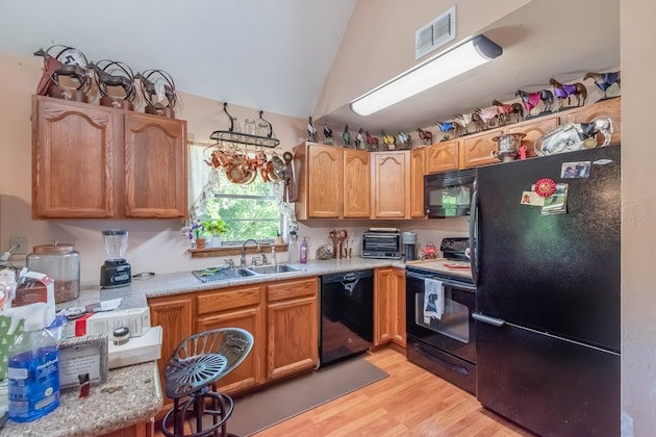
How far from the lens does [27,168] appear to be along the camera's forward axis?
192 cm

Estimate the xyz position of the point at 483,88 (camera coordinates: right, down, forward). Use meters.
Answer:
(1.32, -1.10, 2.35)

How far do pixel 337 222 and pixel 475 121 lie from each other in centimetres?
177

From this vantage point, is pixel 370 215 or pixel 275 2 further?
pixel 370 215

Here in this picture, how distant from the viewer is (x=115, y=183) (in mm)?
1934

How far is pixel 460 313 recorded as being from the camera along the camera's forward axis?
2.23 meters

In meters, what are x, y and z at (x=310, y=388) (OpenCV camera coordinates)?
(-0.14, 1.38, 2.26)

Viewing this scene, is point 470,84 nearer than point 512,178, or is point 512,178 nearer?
point 512,178

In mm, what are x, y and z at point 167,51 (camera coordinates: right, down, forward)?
(-1287, -1337, 2234)

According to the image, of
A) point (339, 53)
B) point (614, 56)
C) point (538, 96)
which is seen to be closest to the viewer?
point (614, 56)

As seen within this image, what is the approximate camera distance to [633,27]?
0.95 m

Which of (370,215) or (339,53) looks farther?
(370,215)

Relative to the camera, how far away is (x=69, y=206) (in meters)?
1.80

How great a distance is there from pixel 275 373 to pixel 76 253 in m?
1.62

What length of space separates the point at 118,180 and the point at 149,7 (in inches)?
49.7

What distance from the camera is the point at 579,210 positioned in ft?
4.98

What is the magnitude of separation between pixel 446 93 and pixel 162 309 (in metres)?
2.76

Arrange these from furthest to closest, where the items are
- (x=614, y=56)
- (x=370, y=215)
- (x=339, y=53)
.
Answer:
(x=370, y=215)
(x=339, y=53)
(x=614, y=56)

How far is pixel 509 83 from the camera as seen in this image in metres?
2.27

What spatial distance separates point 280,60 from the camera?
259 centimetres

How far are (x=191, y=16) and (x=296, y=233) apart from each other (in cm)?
204

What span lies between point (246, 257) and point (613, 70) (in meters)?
3.36

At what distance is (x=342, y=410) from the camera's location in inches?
79.2
